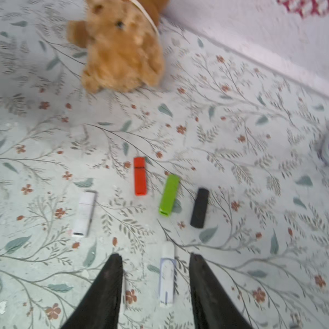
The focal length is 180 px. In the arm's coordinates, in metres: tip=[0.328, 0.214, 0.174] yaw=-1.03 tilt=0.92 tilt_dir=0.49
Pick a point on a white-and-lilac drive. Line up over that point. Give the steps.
White-and-lilac drive: pixel (166, 278)
Where the gripper would land: (147, 260)
Error right in the image ~ 0.025 m
Error up in the image ~ -0.017 m
Image right, in the arm's axes = (cos(yaw), sin(yaw)) = (cos(-1.03), sin(-1.03)) = (0.515, -0.857)
Image up, in the arm's axes = (-sin(yaw), cos(yaw)) = (0.857, 0.515)
Move = error right * image right + error up * image up = 0.025 * (0.515, -0.857) + (-0.017) * (0.857, 0.515) = (-0.002, -0.030) m
New position = tip + move = (0.328, 0.214) + (-0.002, -0.030) = (0.326, 0.184) m
Distance to move = sqrt((-0.002)**2 + (-0.030)**2) = 0.030 m
Lined up already (within 0.02 m)? 0.030 >= 0.02, so no
